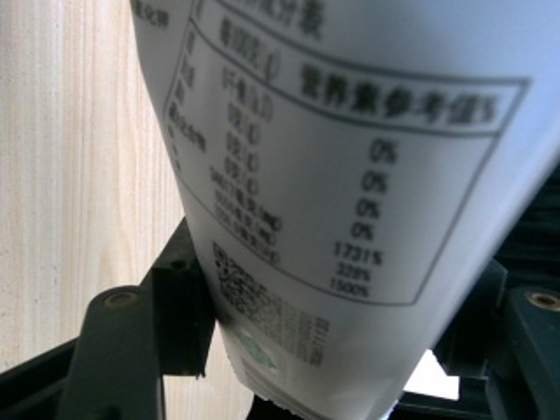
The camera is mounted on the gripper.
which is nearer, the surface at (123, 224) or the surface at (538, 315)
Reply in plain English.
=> the surface at (538, 315)
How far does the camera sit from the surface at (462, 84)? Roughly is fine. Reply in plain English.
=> Its depth is about 4 centimetres.
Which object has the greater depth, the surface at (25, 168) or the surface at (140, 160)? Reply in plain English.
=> The surface at (140, 160) sits farther back.
